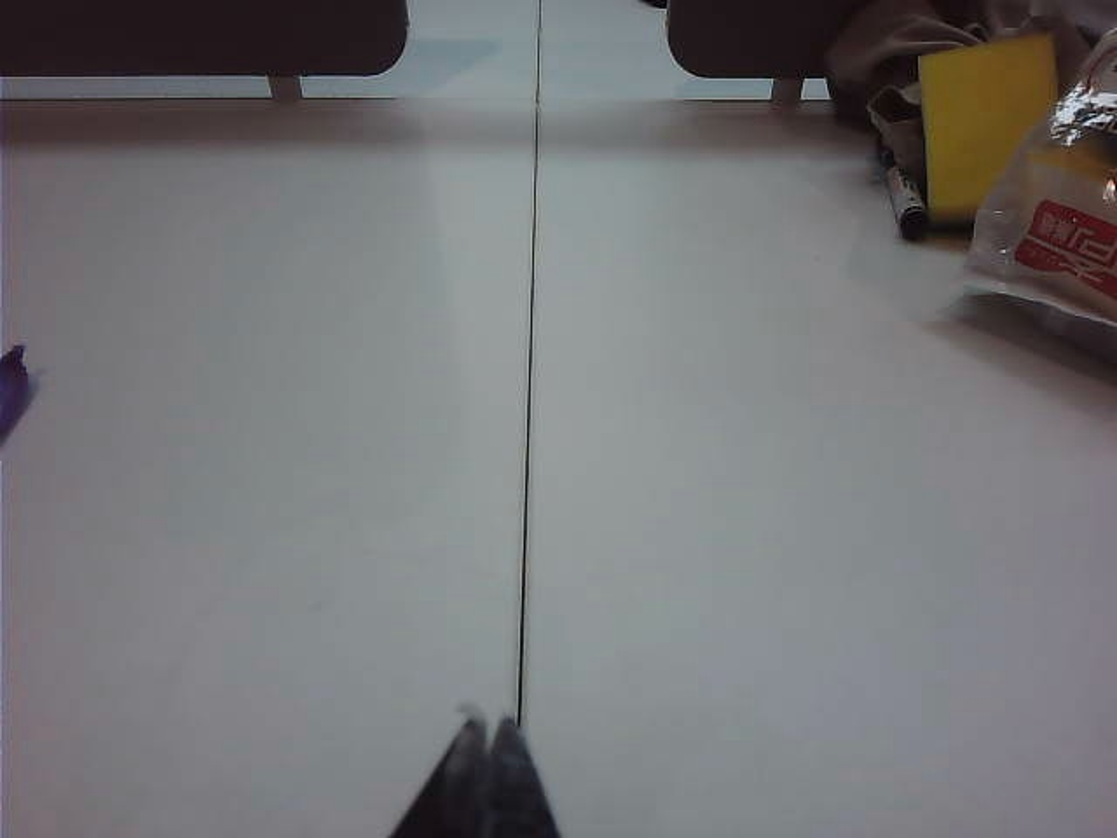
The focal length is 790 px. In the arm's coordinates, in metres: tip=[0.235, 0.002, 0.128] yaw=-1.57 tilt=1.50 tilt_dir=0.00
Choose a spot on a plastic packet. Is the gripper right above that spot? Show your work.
Plastic packet: at (1056, 217)
Spot straight below the gripper: below the image
Gap right in the image ≈ 0.214 m
Gap up in the image ≈ 0.277 m
Image right, in the arm's axes = (cos(yaw), sin(yaw)) = (cos(-1.57), sin(-1.57)) = (0.001, -1.000)
Image up, in the arm's axes = (-sin(yaw), cos(yaw)) = (1.000, 0.001)
Move = gap right × image right + gap up × image up = 0.214 × (0.001, -1.000) + 0.277 × (1.000, 0.001) = (0.277, -0.214) m
Target = tip + move = (0.235, 0.002) + (0.277, -0.214) = (0.512, -0.212) m
Distance to move = √(0.277² + (-0.214)²) = 0.350 m
Lined up (within 0.02 m)? 0.350 ≥ 0.02, so no
